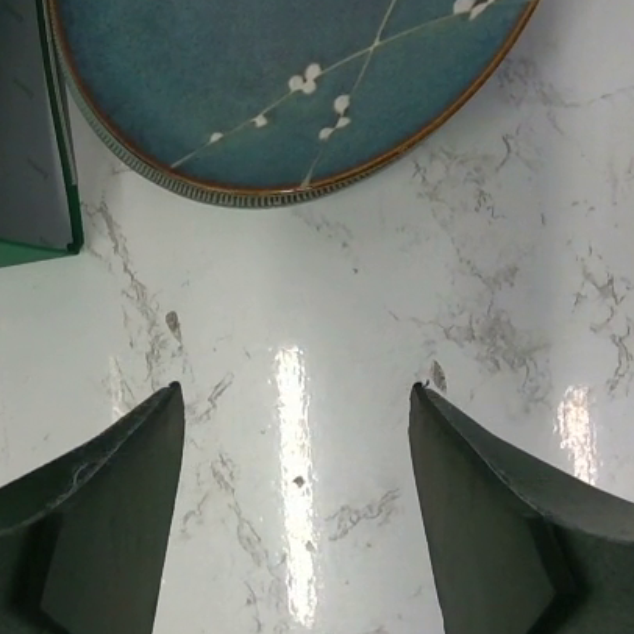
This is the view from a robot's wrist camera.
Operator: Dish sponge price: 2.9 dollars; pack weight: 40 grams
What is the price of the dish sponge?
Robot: The dish sponge costs 2.9 dollars.
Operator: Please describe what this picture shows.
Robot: Two dark gripper fingers reach over a glossy white, grey-veined surface toward part of a round blue plate with a brown rim, with the corner of a green-edged object at the left.
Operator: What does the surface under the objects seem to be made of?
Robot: It looks like polished marble or a glossy imitation of it.
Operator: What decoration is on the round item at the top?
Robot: Thin pale stems with small white buds
Operator: how much further forward from the gripper tips to the round dark grey-blue glazed plate located at (277, 36)
(in inches) Leave out the unit.
Robot: 6.9
Operator: lateral delta fingertips to the round dark grey-blue glazed plate located at (277, 36)
(in inches) Leave out the unit. Positive means right.
Robot: -0.3
